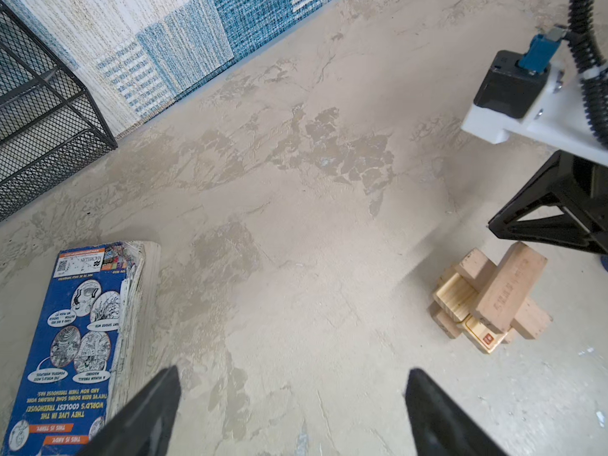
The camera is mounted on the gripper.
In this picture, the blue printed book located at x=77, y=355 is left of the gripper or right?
left

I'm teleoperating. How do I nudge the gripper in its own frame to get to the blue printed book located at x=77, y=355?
left by 22.7cm / down by 19.3cm / forward by 14.0cm

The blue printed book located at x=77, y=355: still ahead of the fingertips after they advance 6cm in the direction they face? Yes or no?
yes

